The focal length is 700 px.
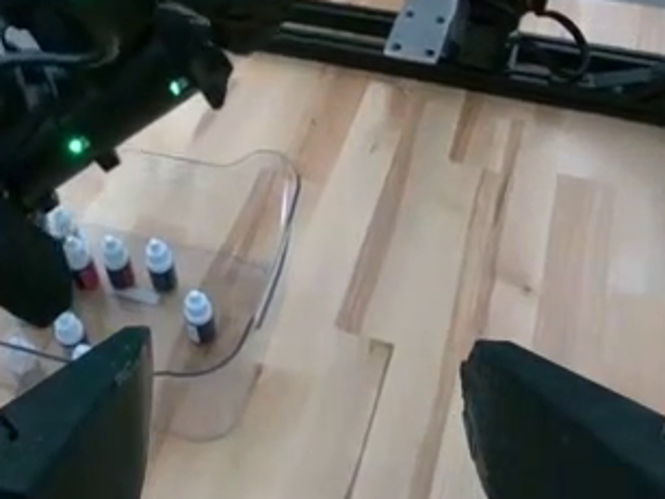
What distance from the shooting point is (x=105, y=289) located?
506mm

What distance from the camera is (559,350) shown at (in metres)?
0.49

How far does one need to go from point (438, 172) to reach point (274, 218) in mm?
143

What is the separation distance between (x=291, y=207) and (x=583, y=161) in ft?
0.81

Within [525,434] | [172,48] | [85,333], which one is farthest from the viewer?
[85,333]

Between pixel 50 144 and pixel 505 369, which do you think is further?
pixel 50 144

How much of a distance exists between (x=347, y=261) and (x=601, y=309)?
0.18 meters

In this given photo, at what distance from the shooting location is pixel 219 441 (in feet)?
1.45

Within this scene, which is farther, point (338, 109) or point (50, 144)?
point (338, 109)

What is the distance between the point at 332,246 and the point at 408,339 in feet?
0.31

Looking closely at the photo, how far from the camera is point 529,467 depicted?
8.8cm

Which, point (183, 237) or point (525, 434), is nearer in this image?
point (525, 434)

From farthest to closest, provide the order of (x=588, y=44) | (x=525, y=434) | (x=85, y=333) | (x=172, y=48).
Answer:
(x=588, y=44)
(x=85, y=333)
(x=172, y=48)
(x=525, y=434)

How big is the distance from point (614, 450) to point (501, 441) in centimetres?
2.3

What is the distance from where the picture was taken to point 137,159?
59.1cm

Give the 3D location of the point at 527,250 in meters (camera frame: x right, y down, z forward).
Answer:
(0.143, 0.001, 0.544)

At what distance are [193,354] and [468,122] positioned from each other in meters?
0.32

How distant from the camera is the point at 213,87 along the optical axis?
0.38m

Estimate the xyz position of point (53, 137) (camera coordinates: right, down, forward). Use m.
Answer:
(-0.140, -0.056, 0.337)

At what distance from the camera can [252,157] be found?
0.60 m

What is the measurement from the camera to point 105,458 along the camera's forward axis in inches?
3.01

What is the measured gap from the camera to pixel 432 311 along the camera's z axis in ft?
1.67

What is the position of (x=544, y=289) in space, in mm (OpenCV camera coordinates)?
(150, 28, 522)
